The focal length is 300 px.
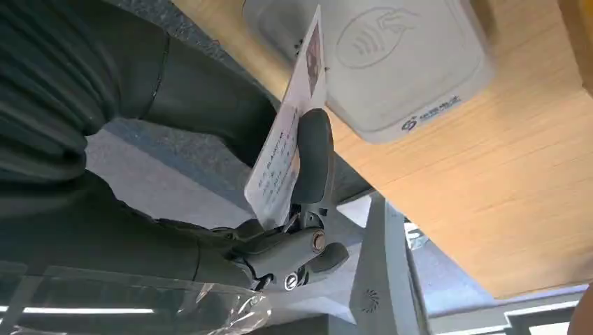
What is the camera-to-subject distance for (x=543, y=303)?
2.423 metres

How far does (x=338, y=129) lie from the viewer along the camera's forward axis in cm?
23.2
